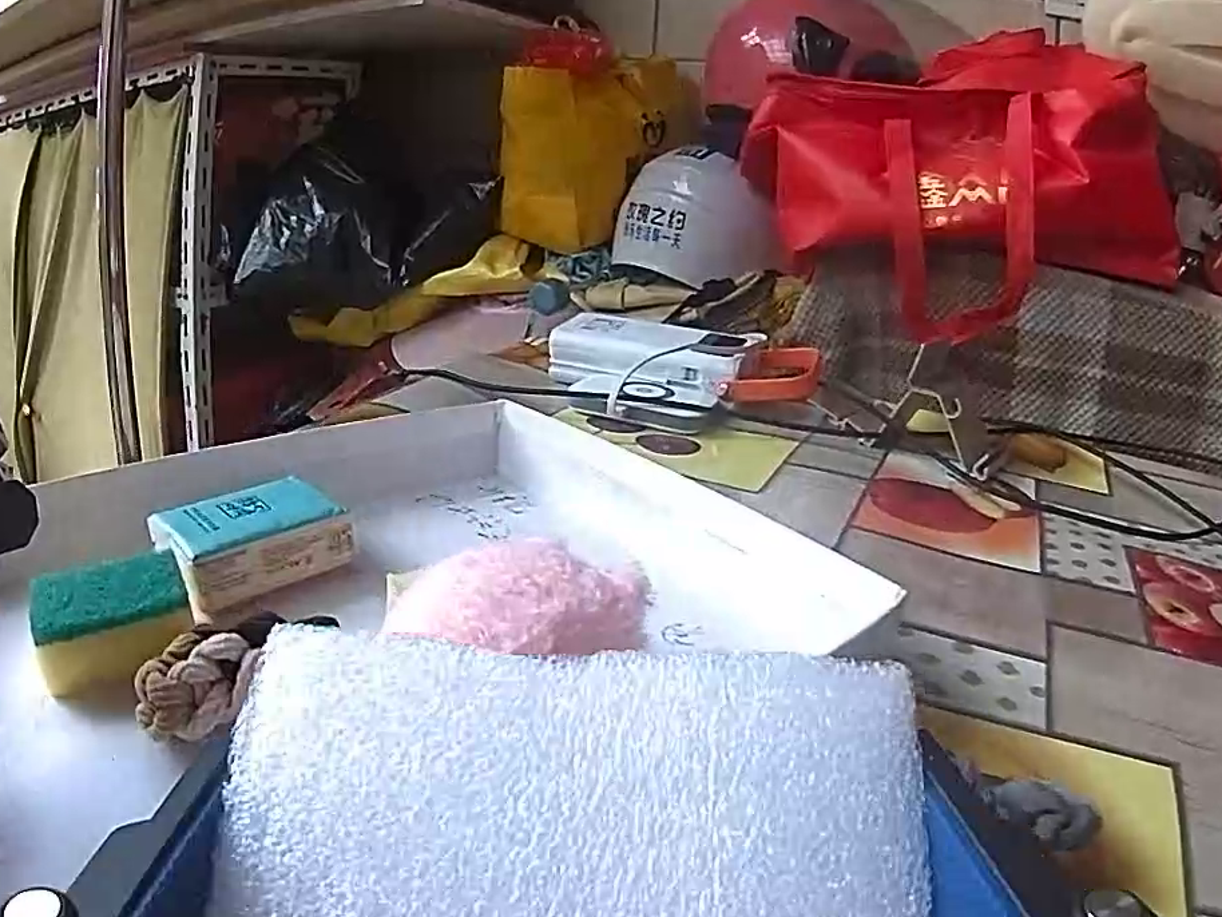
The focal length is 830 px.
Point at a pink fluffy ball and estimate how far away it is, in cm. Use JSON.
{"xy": [523, 596], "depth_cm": 20.3}
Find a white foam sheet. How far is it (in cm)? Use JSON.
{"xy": [583, 824], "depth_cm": 9.3}
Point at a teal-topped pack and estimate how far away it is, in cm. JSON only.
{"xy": [256, 543], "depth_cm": 29.6}
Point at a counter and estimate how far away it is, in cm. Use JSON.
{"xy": [1118, 810], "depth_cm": 21.4}
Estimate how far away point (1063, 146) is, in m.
0.55
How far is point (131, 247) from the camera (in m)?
0.99
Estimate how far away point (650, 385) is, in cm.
57.2
